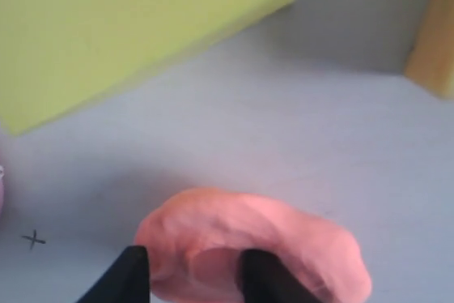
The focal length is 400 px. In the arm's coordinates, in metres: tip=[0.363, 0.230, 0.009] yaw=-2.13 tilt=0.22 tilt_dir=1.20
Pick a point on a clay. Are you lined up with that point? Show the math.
Clay: at (260, 229)
Going straight down, the gripper lands at: (199, 276)
Offset right in the image ≈ 0.016 m
Offset up in the image ≈ 0.017 m
Image right, in the arm's axes = (cos(yaw), sin(yaw)) = (cos(-2.13), sin(-2.13)) = (-0.531, -0.848)
Image up, in the arm's axes = (-sin(yaw), cos(yaw)) = (0.848, -0.531)
Move = offset right × image right + offset up × image up = 0.016 × (-0.531, -0.848) + 0.017 × (0.848, -0.531) = (0.006, -0.023) m
Target = tip + move = (0.363, 0.230) + (0.006, -0.023) = (0.369, 0.207) m
Length of the move = √(0.006² + (-0.023)²) = 0.024 m
Lined up (within 0.02 m)? 0.024 ≥ 0.02, so no
